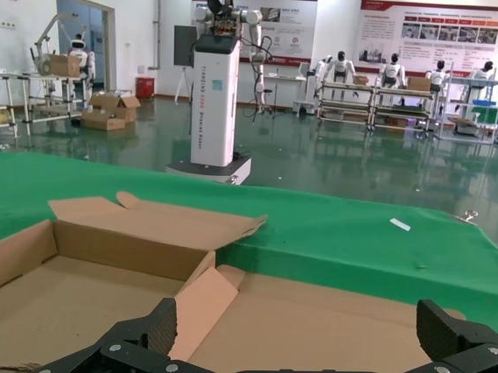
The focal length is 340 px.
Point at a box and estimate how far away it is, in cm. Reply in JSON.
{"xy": [417, 83], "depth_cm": 563.0}
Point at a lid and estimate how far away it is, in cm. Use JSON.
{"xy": [164, 223], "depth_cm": 58.1}
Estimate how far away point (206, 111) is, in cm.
252.9
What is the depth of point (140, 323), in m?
0.12
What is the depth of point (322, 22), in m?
6.16
